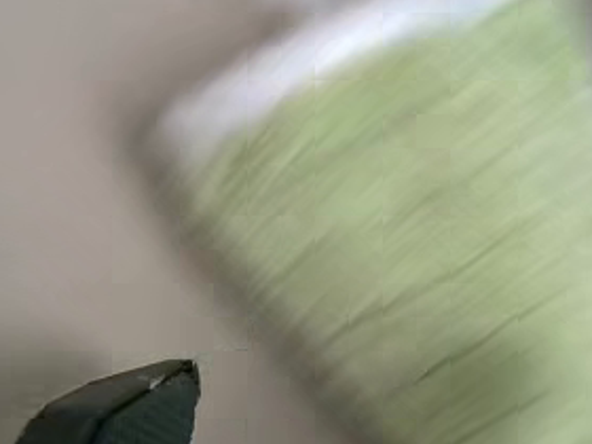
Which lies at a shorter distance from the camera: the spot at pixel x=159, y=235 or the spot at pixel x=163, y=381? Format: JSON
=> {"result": "spot at pixel x=163, y=381"}
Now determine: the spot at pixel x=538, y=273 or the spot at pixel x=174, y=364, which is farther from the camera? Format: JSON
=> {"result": "spot at pixel x=538, y=273"}
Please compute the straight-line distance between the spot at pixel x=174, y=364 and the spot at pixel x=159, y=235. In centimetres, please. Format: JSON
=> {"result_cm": 3.2}
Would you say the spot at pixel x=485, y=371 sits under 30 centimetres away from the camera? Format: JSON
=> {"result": true}
